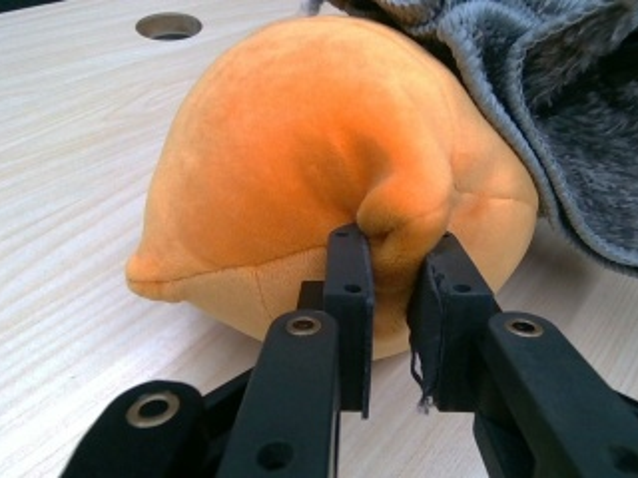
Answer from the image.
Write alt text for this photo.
A black robotic gripper pinches a soft orange plush object on a pale wood-grain table, with a fuzzy grey cloth beside it.
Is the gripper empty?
No, it is pinching a soft object.
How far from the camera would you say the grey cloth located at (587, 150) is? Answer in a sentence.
The camera depth at the grey cloth located at (587, 150) is 6.0 in.
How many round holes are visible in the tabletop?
There is one round hole in the tabletop.
